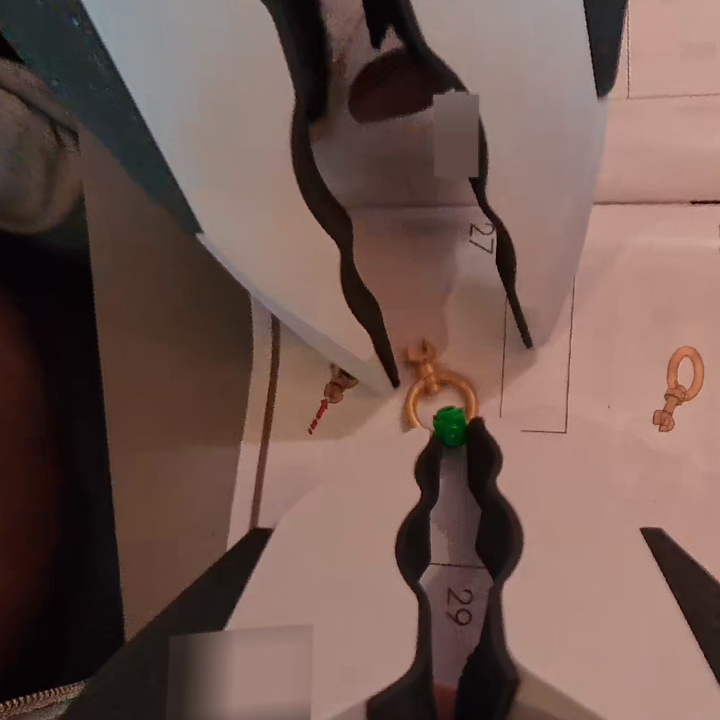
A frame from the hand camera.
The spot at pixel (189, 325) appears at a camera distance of 18 centimeters.
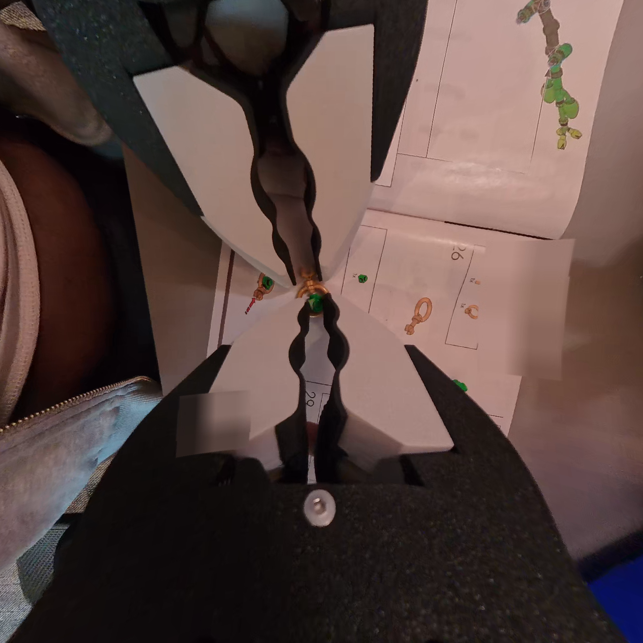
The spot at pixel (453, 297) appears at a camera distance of 15 centimeters.
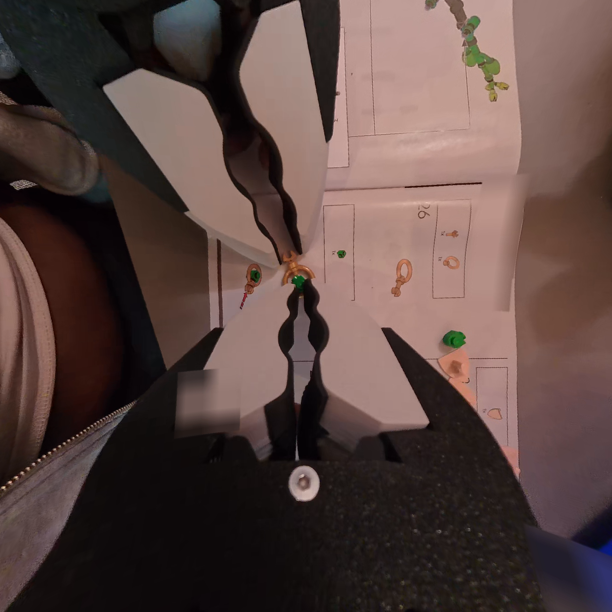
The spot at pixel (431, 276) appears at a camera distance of 15 centimeters.
